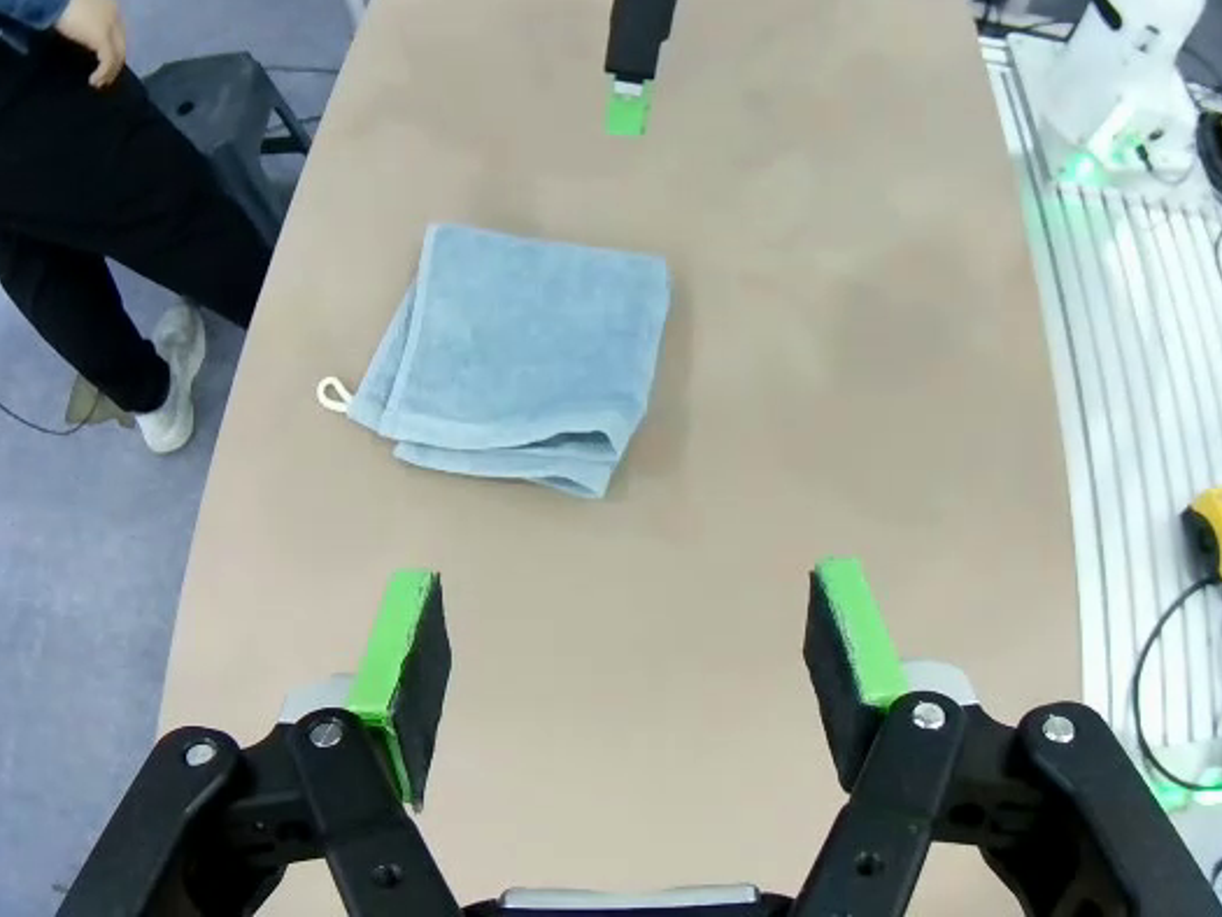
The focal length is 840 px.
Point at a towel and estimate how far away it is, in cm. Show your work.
Position in the image: (515, 354)
Endpoints: (384, 334), (652, 382)
Span in the image = sqrt((652 - 384)^2 + (382 - 334)^2) = 272 px
Physical span: about 19.5 cm
Distance = focal length * physical span / span in the image = 840 * 19.5 / 272 = 60.2 cm
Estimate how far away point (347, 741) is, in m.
0.098
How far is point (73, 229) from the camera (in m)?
0.894
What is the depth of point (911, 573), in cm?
51.4
